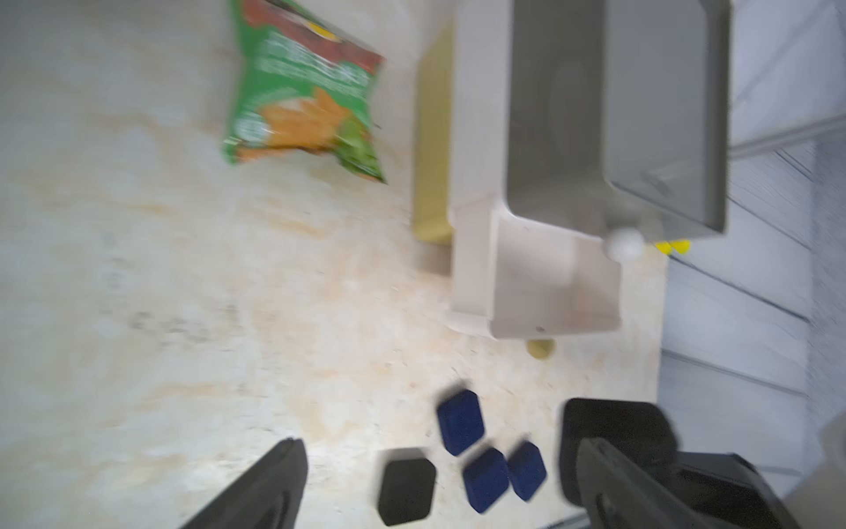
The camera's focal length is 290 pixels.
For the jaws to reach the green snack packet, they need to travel 94 millimetres to the left, 118 millimetres up and 208 millimetres forward.
